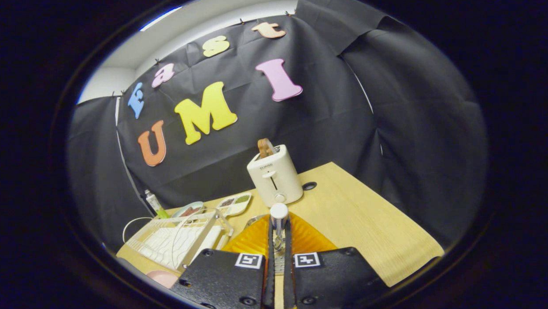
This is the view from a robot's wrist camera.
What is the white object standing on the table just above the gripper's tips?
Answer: It is a white toaster.
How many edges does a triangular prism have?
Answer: A triangular prism has nine edges.
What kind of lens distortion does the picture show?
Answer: Fisheye, with dark rounded edges
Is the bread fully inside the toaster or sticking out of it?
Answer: The bread is sticking out of the top of the toaster.
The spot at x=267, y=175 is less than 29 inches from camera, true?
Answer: Yes
